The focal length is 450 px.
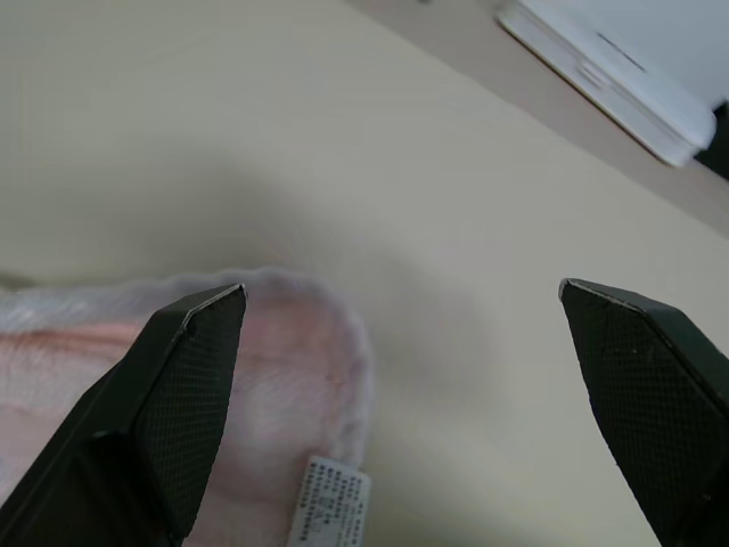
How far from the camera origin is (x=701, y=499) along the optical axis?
0.060m

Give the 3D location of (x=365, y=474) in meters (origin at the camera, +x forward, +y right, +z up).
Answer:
(0.129, 0.001, -0.058)

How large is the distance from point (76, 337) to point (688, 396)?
0.134 m

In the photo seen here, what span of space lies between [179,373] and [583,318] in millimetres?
77

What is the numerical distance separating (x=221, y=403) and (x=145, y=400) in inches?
1.08

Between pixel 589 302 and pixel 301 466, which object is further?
pixel 301 466

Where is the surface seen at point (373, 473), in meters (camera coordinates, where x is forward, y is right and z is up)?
(0.130, 0.004, -0.058)

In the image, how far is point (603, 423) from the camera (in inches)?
3.26

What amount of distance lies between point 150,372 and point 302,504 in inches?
3.07

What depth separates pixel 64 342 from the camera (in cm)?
11.8

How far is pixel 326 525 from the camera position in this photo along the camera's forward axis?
4.70 inches

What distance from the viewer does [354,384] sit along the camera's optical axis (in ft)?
0.462

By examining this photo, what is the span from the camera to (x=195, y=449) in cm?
7.2

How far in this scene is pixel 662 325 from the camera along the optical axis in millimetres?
69

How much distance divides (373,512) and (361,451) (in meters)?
0.016

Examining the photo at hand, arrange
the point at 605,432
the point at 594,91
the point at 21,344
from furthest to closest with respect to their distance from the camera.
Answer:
1. the point at 594,91
2. the point at 21,344
3. the point at 605,432

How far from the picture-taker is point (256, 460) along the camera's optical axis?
12.2 centimetres

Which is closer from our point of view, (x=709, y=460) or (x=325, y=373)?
(x=709, y=460)

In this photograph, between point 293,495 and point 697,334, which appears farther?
point 293,495

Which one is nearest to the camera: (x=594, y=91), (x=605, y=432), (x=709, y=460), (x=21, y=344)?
(x=709, y=460)

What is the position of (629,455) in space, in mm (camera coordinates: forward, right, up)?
(75, 45, -31)

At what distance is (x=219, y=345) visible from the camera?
3.32 inches
